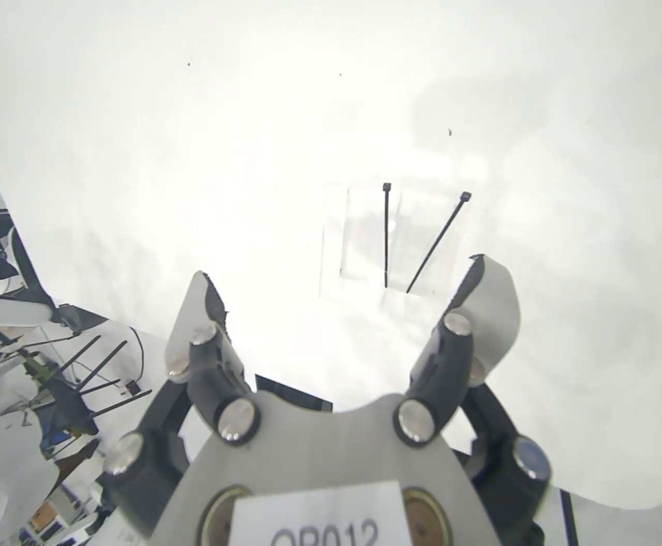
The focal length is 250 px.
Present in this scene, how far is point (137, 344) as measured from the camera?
191.8cm

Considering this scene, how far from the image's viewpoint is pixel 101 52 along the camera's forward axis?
249 millimetres

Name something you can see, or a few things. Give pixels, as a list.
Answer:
- slanted zip tie (438, 241)
- straight zip tie (387, 233)
- clear tray (357, 227)

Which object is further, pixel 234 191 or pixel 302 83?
pixel 234 191

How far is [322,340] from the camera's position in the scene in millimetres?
262

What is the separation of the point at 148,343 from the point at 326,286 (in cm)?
230.0

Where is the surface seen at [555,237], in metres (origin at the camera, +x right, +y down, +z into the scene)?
(0.149, -0.016, 0.158)

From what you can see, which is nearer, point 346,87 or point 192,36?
point 346,87

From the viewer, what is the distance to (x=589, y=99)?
0.133 metres

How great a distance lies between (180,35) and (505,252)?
335 mm

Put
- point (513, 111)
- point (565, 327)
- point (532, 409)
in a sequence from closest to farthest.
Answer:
point (513, 111), point (565, 327), point (532, 409)

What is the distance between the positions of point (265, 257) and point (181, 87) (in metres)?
0.186

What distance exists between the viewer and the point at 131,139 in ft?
0.898

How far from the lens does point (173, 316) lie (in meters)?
0.356

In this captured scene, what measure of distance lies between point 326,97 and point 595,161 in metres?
0.181

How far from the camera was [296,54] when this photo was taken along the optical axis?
0.591ft

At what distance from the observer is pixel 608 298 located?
0.516 ft

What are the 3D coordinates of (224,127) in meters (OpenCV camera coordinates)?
(-0.107, -0.130, 0.224)
